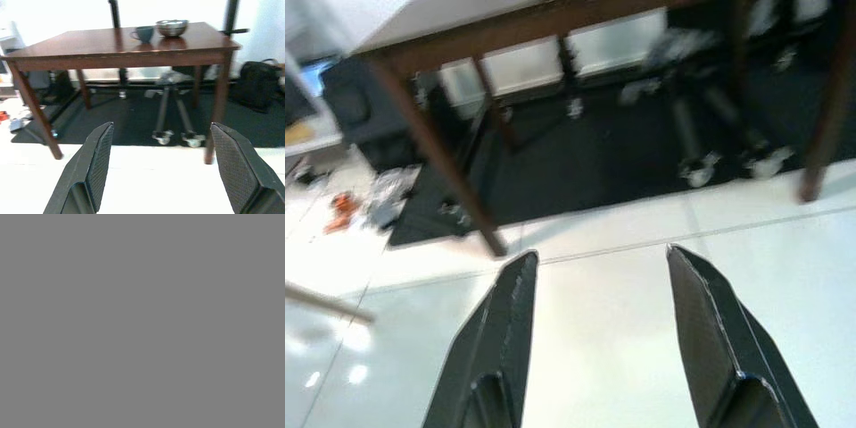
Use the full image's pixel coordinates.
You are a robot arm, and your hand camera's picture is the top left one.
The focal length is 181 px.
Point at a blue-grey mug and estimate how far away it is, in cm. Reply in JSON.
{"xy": [144, 34], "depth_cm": 80.2}
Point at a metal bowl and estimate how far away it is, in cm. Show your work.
Position in the image: (172, 26)
Edge pixels: (156, 27), (186, 29)
Apparent size = sqrt((186 - 156)**2 + (29 - 27)**2) = 30 px
Real size ~ 13.6 cm
Distance = focal length * real size / apparent size = 181 * 13.6 / 30 = 82.1 cm
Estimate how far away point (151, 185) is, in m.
0.925
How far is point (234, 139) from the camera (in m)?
0.089
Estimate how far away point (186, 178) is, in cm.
94.0
